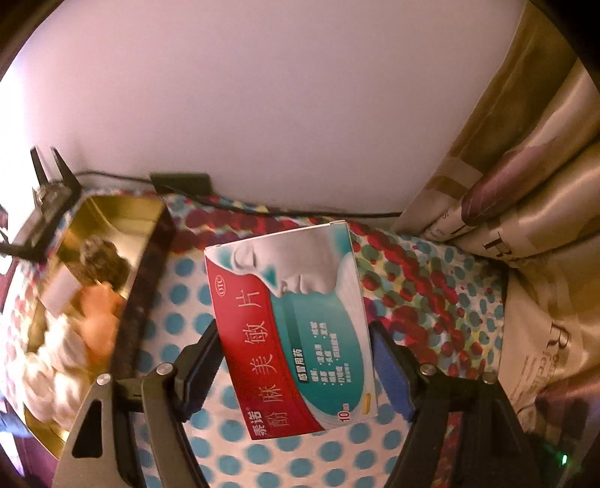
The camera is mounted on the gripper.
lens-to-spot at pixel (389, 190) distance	23 cm.
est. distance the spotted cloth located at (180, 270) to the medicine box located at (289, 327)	19 cm.
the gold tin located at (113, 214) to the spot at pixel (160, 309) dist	17 cm.
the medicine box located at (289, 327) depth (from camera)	10 cm.
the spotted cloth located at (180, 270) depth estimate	24 cm.
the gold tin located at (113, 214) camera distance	25 cm.
